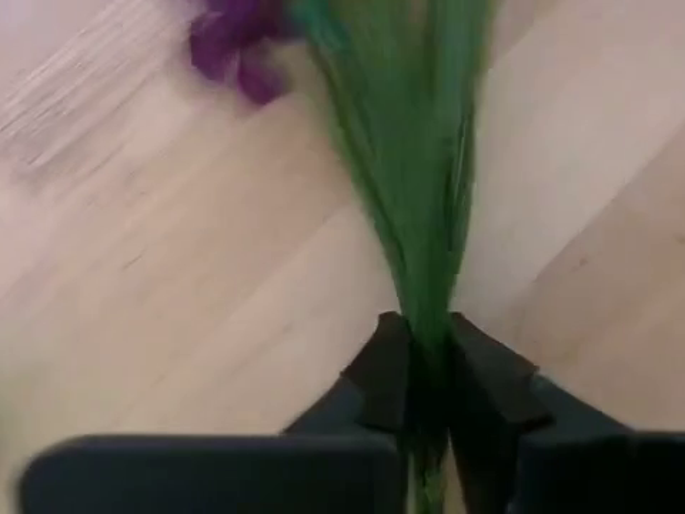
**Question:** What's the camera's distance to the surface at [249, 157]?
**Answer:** Approx. 12.4 centimeters

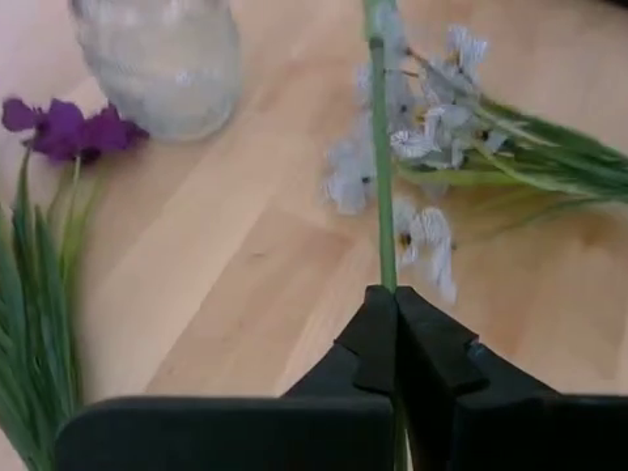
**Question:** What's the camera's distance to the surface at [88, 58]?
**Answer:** Approx. 20.0 centimeters

